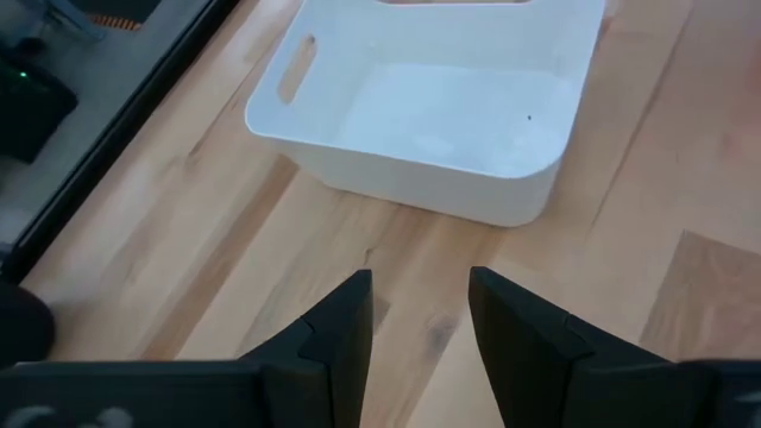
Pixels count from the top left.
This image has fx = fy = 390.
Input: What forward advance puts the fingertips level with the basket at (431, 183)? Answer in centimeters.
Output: 12.5 centimeters
